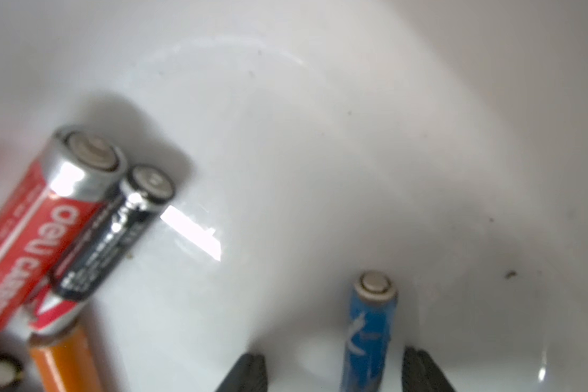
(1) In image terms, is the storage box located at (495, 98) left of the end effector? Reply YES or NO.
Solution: NO
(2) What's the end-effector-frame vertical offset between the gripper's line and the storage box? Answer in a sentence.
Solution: The vertical component of the storage box's offset from the gripper axis, in the wrist image, is 65 mm up.
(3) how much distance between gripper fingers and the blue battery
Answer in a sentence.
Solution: From the fingertips, the distance to the blue battery comes to 15 mm.
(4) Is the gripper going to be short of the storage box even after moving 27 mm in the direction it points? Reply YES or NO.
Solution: NO
